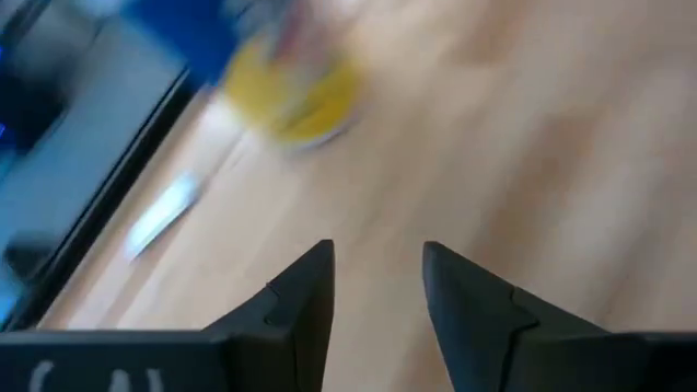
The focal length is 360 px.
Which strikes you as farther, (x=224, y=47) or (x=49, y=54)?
(x=49, y=54)

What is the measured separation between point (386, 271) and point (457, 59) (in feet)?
0.559

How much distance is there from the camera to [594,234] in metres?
0.198

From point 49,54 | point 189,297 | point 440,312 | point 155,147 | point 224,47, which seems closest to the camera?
point 440,312

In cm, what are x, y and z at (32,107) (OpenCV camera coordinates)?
(-202.6, -56.4, 226.8)

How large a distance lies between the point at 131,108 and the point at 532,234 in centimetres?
232.5

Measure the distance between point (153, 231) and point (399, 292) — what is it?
23.9cm

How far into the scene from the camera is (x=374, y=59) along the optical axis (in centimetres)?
30.4

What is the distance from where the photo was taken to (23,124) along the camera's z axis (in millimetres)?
2242

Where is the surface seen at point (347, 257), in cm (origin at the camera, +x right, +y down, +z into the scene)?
(-0.1, 4.4, 25.1)

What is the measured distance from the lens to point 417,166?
255mm

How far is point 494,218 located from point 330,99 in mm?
137

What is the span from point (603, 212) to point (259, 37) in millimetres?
216

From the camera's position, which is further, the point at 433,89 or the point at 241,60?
the point at 433,89

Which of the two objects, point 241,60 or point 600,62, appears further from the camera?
point 600,62

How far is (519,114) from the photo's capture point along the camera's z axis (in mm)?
240

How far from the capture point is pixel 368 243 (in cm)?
24.9

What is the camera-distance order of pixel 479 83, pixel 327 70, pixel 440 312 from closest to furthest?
pixel 440 312 < pixel 327 70 < pixel 479 83

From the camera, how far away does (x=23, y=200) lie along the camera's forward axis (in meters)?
2.110

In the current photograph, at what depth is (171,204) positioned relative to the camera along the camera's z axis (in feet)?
1.093

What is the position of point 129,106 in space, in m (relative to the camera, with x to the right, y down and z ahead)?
(-1.264, -0.515, 2.044)

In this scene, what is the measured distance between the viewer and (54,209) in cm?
196.7

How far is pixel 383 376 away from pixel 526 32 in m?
0.260
